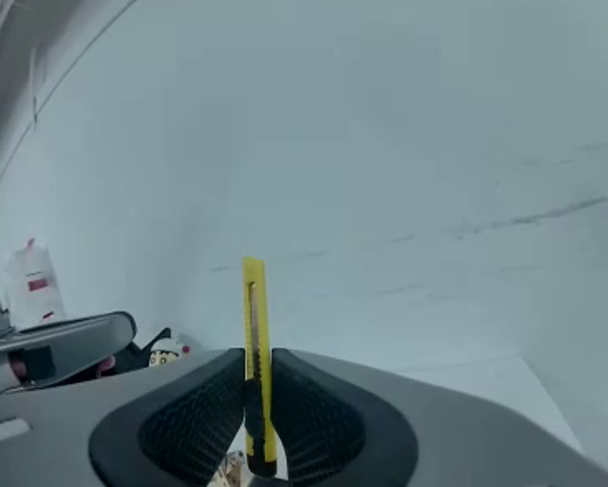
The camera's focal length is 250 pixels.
Input: Estimate the camera's range to the thin yellow utility knife located at [255, 340]. Measure in inches. Round it.
Output: about 4 inches
Input: I'm trying to figure out if the point at [82, 81] or the point at [259, 249] is closer to the camera. Which?
Output: the point at [259, 249]
Input: Tell me the distance between the camera and the point at [337, 68]. Measure in inches. Round it.
Output: about 20 inches
